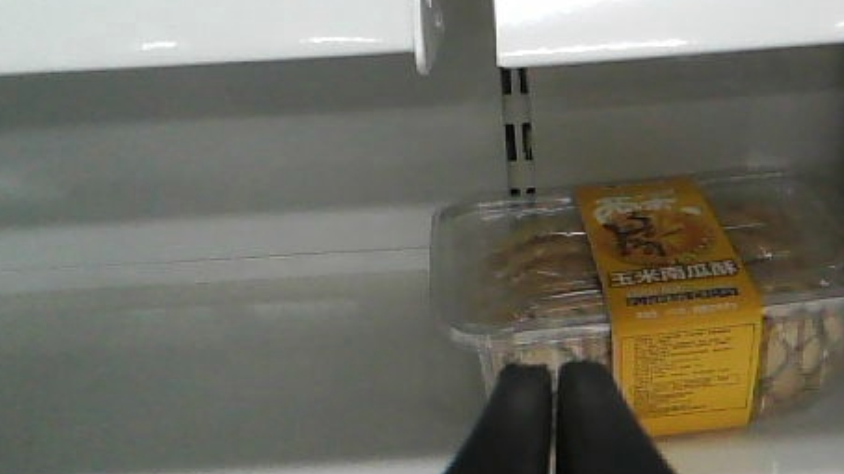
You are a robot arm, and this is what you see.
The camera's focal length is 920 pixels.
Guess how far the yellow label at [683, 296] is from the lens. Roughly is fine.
44cm
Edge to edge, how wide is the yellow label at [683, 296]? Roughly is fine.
7cm
